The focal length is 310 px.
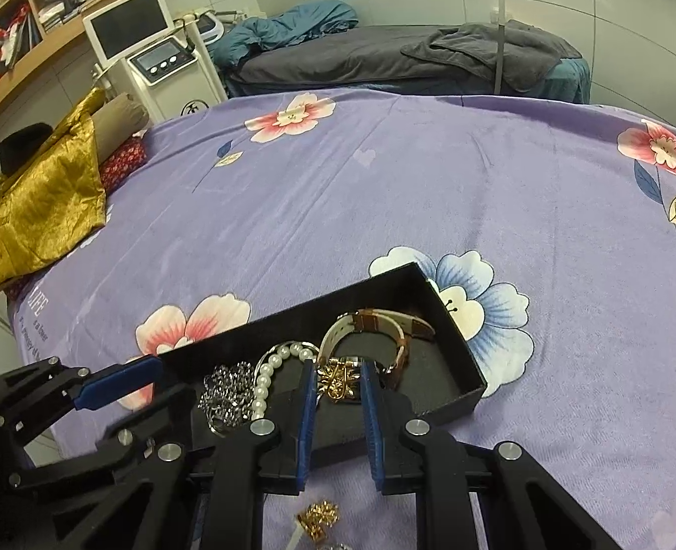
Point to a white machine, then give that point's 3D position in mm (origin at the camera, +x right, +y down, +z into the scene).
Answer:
[148,60], at (-700, -811, 768)

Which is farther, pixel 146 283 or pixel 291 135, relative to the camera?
pixel 291 135

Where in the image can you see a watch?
(378, 325)

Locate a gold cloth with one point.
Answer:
(34, 207)

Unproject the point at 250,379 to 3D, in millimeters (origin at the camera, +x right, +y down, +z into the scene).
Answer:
(-62, 74, 203)

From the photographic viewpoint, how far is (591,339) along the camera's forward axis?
15.3 cm

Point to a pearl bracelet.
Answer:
(270,371)

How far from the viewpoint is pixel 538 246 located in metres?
0.215

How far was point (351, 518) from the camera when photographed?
5.29 inches

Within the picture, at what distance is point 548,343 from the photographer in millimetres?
165

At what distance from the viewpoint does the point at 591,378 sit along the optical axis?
138mm

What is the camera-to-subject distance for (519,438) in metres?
0.134

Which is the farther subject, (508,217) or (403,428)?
(508,217)

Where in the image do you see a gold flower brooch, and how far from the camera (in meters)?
(339, 383), 0.185 meters

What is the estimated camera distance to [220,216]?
35.0cm

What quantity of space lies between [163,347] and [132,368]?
114 millimetres

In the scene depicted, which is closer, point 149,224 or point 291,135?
point 149,224

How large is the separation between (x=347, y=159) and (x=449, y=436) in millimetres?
346

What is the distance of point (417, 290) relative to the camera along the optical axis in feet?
0.644

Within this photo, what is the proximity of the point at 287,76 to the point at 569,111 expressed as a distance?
1.048m

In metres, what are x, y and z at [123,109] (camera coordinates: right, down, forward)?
(-0.447, -0.354, 0.457)

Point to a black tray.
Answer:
(462, 366)

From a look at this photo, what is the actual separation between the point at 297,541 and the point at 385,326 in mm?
153
